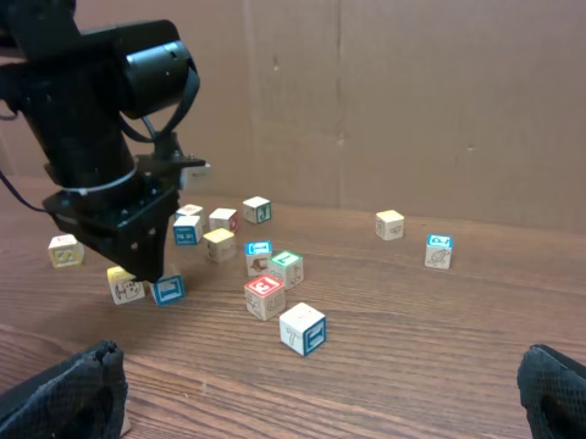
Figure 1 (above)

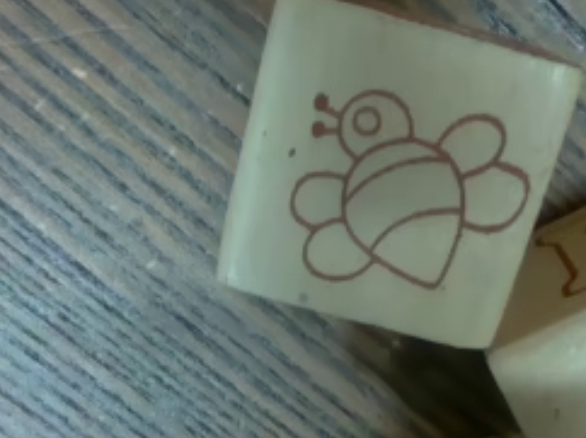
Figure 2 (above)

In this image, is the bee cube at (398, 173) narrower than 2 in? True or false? true
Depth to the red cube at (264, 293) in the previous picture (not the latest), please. Around 15 in.
